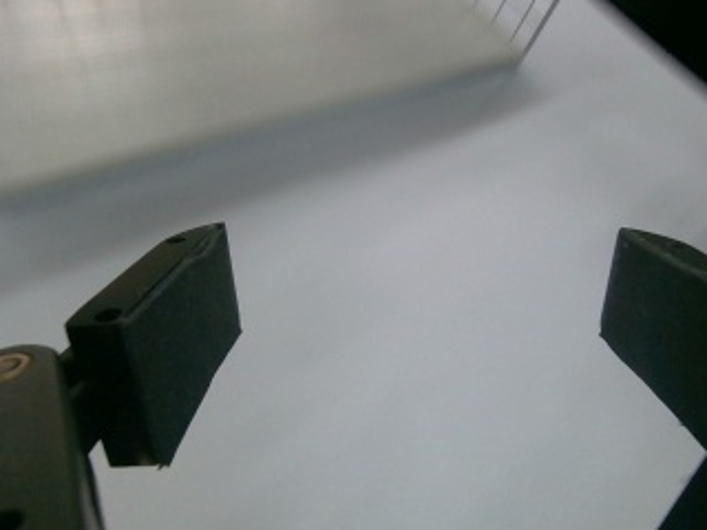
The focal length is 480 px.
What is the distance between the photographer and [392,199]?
0.290 meters

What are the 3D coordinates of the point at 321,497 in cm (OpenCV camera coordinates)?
(-1.3, 9.4, 19.3)

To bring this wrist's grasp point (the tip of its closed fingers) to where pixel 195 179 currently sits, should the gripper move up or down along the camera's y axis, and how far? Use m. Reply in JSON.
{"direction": "up", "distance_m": 0.041}

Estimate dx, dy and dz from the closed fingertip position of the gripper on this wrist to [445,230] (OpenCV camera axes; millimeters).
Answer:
(43, -16, 182)

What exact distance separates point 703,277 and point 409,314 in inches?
7.04

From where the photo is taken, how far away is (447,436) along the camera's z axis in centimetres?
22.0

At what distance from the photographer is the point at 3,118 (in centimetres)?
23.5

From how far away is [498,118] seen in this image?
0.366 meters

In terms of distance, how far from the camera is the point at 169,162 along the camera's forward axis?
0.861 ft

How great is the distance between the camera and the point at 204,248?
0.093 m

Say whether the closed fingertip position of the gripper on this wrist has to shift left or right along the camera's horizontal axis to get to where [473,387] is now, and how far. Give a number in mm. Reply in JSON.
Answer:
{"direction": "right", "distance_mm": 48}

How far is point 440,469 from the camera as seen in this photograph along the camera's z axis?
0.211 meters

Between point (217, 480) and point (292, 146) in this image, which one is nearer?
point (217, 480)

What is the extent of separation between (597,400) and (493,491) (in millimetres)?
86

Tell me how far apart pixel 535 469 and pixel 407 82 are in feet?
0.846

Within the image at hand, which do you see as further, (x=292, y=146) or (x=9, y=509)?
(x=292, y=146)

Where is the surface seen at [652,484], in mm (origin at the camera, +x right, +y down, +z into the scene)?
(154, 113, 233)

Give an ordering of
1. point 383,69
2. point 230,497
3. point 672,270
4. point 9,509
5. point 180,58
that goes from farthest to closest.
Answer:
point 383,69 > point 180,58 > point 230,497 > point 672,270 > point 9,509

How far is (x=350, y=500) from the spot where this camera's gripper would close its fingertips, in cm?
13.5

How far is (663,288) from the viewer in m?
0.083

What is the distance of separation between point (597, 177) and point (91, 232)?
1.121 feet

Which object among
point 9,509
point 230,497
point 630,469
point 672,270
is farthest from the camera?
point 630,469

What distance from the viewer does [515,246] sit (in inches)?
11.72

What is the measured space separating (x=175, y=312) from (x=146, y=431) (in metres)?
0.019

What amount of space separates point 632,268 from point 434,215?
0.672 ft

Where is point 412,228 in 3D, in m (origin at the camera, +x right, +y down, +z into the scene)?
(0.035, -0.022, 0.282)

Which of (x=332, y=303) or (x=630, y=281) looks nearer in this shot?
(x=630, y=281)
